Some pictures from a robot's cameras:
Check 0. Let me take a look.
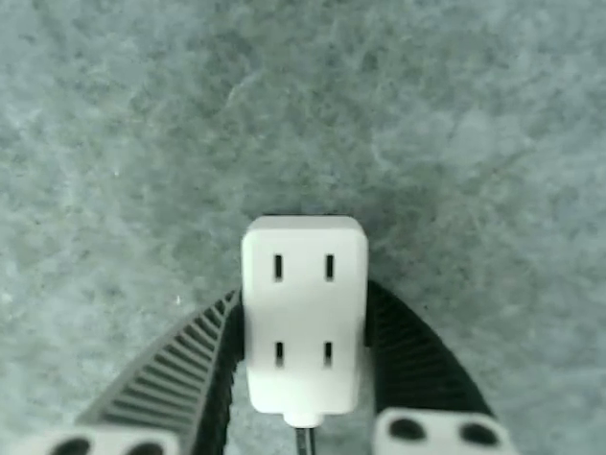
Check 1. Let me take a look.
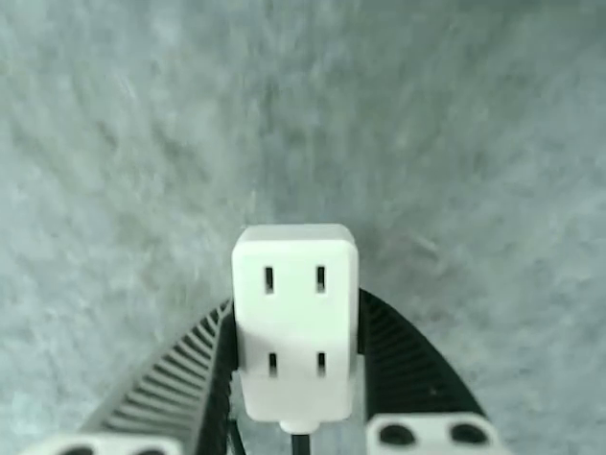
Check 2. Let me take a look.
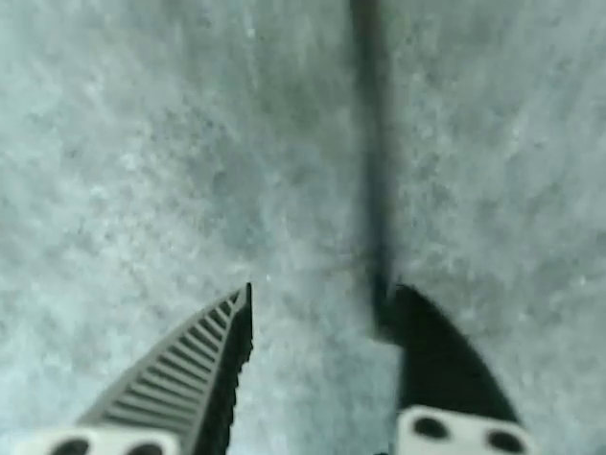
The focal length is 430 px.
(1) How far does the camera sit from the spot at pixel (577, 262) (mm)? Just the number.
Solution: 133
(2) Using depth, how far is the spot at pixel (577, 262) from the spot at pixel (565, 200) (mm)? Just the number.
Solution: 26
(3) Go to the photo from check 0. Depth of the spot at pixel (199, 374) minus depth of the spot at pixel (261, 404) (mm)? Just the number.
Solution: -22
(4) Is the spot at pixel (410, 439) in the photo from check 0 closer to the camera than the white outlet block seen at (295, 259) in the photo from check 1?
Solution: Yes
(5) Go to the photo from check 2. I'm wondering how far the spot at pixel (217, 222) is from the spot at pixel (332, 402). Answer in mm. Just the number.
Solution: 100
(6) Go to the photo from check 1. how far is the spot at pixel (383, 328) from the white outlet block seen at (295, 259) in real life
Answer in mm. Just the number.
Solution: 28
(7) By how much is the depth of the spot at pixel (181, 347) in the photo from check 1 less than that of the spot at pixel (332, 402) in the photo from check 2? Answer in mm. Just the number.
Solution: 81
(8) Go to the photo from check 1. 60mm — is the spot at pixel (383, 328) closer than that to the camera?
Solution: No
